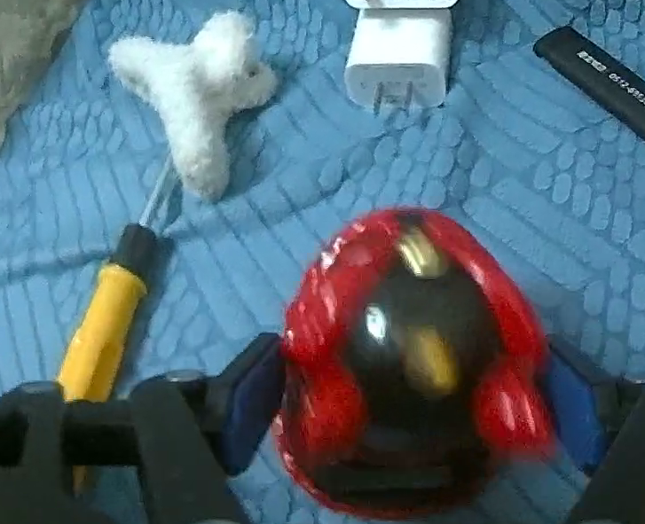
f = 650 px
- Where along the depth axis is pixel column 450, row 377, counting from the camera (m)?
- 0.11m or so.
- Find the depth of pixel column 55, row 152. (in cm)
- Around 31cm.
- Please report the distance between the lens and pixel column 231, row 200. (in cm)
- 27cm.
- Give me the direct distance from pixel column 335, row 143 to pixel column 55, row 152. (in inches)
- About 6in, straight-line.
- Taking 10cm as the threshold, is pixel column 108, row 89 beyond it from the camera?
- yes
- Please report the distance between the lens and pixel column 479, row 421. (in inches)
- It's about 4in away.
